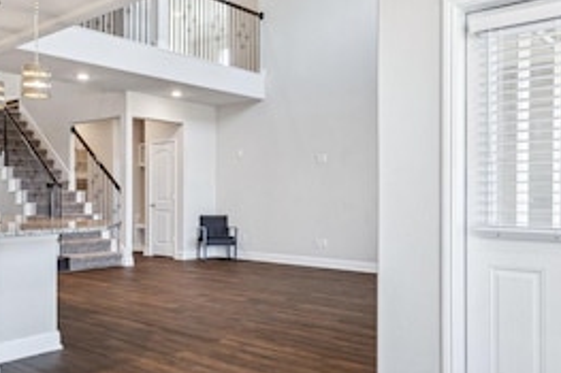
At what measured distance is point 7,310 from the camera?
3.70m

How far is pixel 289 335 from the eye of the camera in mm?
4683

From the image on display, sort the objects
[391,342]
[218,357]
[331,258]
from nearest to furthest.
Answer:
1. [391,342]
2. [218,357]
3. [331,258]

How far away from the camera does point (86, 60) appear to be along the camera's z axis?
21.3 feet

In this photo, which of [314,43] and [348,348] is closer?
[348,348]

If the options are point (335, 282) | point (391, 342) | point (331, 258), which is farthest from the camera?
point (331, 258)

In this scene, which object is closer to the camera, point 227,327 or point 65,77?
point 227,327

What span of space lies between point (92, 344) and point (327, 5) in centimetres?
666

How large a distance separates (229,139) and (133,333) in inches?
233

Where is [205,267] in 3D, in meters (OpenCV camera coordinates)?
(-1.21, 1.26, 8.64)

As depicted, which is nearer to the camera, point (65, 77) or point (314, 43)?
point (65, 77)

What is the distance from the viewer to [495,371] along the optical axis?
287cm

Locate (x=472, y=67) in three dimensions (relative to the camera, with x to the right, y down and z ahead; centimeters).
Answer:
(92, -59, 295)

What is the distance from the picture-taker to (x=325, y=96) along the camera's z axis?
8981mm

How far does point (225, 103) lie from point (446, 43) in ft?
23.8

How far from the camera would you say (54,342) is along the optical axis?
401cm

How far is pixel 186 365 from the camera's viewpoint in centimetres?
379

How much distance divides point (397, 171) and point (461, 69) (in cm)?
59

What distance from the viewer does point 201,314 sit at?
5.36 m

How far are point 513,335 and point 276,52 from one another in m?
7.45

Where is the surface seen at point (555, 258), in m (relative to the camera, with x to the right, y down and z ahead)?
(1.22, 0.33, 2.75)

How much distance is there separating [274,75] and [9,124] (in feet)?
15.2

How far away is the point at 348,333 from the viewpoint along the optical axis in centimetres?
481
